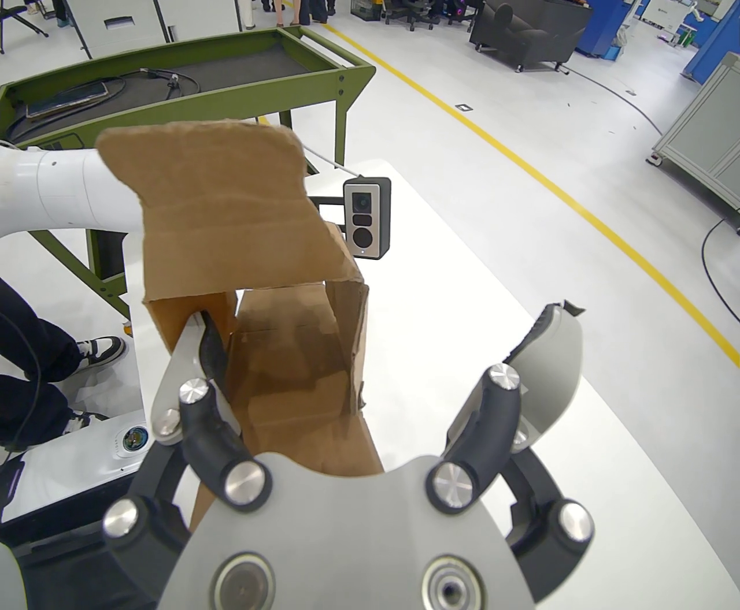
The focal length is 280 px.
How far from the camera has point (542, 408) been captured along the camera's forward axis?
7.7 centimetres

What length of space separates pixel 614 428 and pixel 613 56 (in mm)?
6108

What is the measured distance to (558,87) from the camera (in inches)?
107.99

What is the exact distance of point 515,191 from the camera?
1690mm

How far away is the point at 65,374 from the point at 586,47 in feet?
20.55

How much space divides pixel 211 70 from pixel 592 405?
996mm

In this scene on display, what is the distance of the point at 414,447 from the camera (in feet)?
1.18

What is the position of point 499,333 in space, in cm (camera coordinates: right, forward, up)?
(23.2, 45.0, -6.1)

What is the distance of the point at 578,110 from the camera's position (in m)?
2.47

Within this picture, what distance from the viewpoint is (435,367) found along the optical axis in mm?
417

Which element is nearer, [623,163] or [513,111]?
[623,163]

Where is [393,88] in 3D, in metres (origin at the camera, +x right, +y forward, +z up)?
(0.313, 2.353, 1.813)

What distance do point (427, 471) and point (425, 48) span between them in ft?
13.77

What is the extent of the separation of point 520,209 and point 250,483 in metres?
1.90

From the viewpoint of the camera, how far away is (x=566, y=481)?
0.34 metres

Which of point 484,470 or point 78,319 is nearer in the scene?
point 484,470

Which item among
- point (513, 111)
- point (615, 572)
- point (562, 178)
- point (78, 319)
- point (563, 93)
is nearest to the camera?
point (615, 572)

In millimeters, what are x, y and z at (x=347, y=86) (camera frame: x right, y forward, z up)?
(-22, 564, 438)

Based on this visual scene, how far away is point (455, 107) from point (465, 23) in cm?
298.7

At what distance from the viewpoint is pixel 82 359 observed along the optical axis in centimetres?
86.1

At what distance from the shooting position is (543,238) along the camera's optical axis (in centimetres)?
147.2

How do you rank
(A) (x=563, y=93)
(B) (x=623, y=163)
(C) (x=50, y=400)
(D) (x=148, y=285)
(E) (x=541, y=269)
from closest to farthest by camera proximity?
1. (D) (x=148, y=285)
2. (C) (x=50, y=400)
3. (E) (x=541, y=269)
4. (B) (x=623, y=163)
5. (A) (x=563, y=93)
